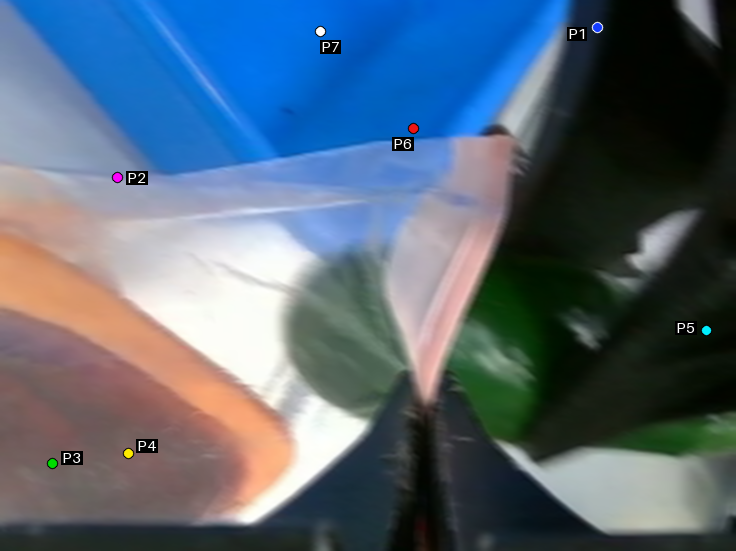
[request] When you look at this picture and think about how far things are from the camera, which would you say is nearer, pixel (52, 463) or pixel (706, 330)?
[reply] pixel (706, 330)
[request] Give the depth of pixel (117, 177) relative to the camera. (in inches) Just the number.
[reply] 15.9
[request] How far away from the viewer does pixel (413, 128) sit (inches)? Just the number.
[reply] 17.1
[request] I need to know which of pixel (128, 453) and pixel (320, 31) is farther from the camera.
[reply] pixel (320, 31)
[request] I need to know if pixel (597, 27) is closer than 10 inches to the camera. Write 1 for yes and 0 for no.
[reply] 1
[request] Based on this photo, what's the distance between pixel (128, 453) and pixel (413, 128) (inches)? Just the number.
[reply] 8.6
